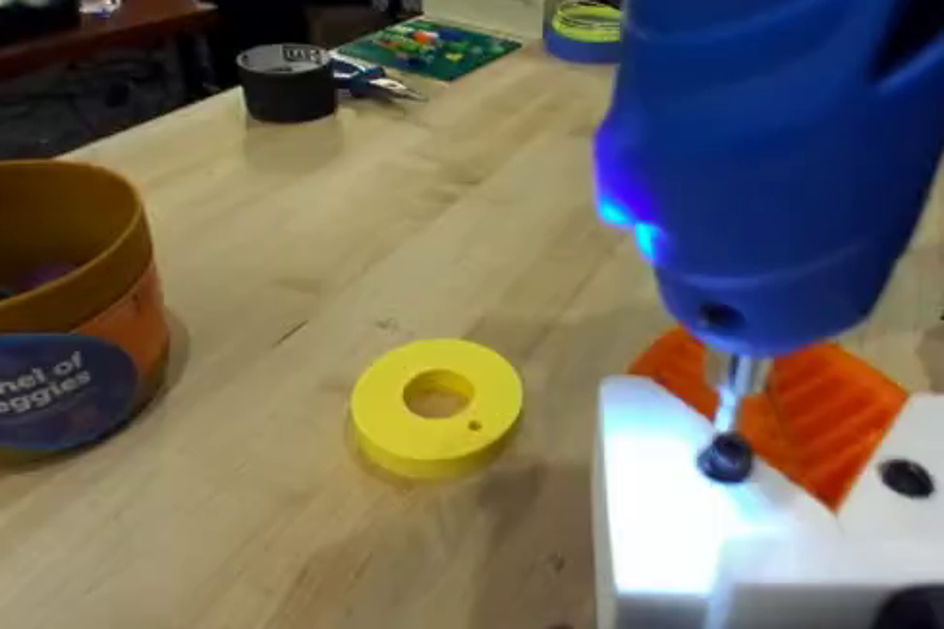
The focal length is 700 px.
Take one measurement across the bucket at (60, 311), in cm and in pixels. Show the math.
Physical size ≈ 15.1 cm
Edges: (62, 163), (62, 450)
Size in the image = 450 − 163 = 287 px
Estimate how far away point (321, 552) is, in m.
0.31
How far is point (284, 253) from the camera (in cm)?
49.0
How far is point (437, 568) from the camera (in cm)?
30.7
